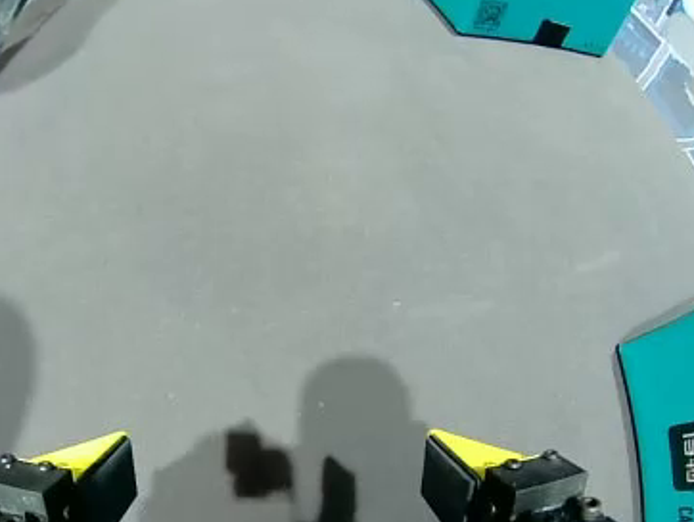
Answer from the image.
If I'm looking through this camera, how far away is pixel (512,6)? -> 0.411 m
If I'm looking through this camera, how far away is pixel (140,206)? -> 0.292 m
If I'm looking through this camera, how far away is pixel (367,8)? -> 0.451 m
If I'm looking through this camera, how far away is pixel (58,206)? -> 0.283 m
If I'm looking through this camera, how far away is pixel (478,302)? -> 0.296 m
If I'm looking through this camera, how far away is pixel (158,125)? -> 0.329 m
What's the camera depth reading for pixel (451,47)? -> 0.435 m
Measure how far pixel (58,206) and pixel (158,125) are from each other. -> 0.116 m
